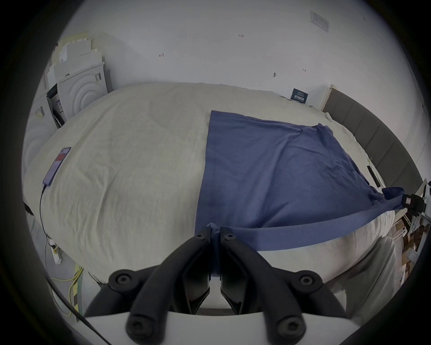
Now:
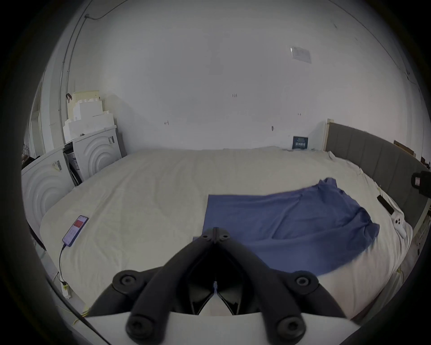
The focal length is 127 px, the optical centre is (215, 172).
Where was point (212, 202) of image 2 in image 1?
[215, 116]
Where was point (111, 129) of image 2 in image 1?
[99, 65]
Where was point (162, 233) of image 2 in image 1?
[159, 141]
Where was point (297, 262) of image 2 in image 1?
[305, 182]
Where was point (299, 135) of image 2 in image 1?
[300, 89]
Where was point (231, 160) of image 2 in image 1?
[231, 91]
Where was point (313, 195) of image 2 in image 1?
[313, 133]
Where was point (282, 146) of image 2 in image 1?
[281, 94]
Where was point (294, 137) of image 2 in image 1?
[294, 89]
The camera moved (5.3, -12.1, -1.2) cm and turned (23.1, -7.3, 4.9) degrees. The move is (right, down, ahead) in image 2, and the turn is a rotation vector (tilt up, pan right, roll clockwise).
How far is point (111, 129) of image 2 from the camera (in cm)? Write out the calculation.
In image 1: (99, 65)
Lens distortion: too large to triangulate
Estimated depth ≈ 97.7 cm
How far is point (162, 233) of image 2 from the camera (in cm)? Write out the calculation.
In image 1: (159, 141)
Lens distortion: too large to triangulate
Estimated depth ≈ 32.1 cm
